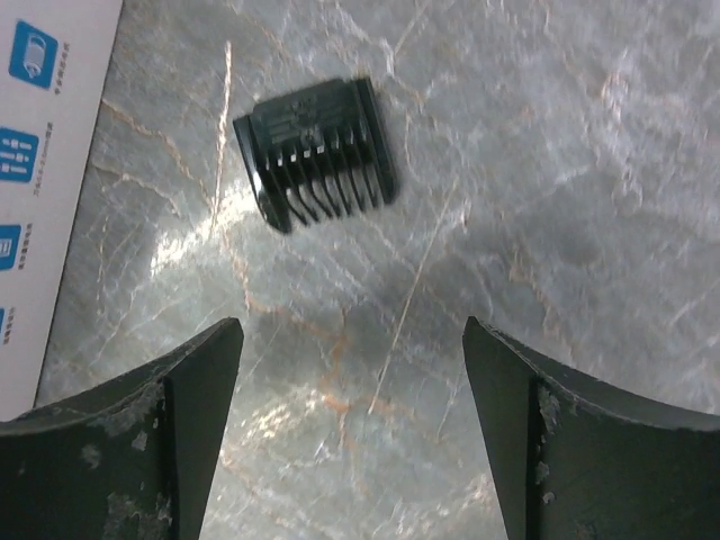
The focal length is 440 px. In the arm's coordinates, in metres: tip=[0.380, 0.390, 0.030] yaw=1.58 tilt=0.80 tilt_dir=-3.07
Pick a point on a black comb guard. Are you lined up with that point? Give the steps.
Black comb guard: at (313, 146)
Going straight down, the gripper lands at: (354, 324)
Offset right in the image ≈ -0.013 m
Offset up in the image ≈ 0.063 m
Image right, in the arm's axes = (cos(yaw), sin(yaw)) = (cos(1.58), sin(1.58)) = (-0.009, 1.000)
Image up, in the arm's axes = (-sin(yaw), cos(yaw)) = (-1.000, -0.009)
Move = offset right × image right + offset up × image up = -0.013 × (-0.009, 1.000) + 0.063 × (-1.000, -0.009) = (-0.063, -0.014) m
Goal = tip + move = (0.380, 0.390) + (-0.063, -0.014) = (0.317, 0.376) m
Distance to move = √((-0.063)² + (-0.014)²) = 0.065 m
Lined up (within 0.02 m)? 0.065 ≥ 0.02, so no
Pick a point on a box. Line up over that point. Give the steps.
Box: at (56, 44)
Going straight down, the gripper lands at: (354, 324)
Offset right in the image ≈ -0.090 m
Offset up in the image ≈ 0.092 m
Image right, in the arm's axes = (cos(yaw), sin(yaw)) = (cos(1.58), sin(1.58)) = (-0.009, 1.000)
Image up, in the arm's axes = (-sin(yaw), cos(yaw)) = (-1.000, -0.009)
Move = offset right × image right + offset up × image up = -0.090 × (-0.009, 1.000) + 0.092 × (-1.000, -0.009) = (-0.091, -0.091) m
Goal = tip + move = (0.380, 0.390) + (-0.091, -0.091) = (0.289, 0.299) m
Distance to move = √((-0.091)² + (-0.091)²) = 0.129 m
Lined up before moving (within 0.02 m)? 0.129 ≥ 0.02, so no
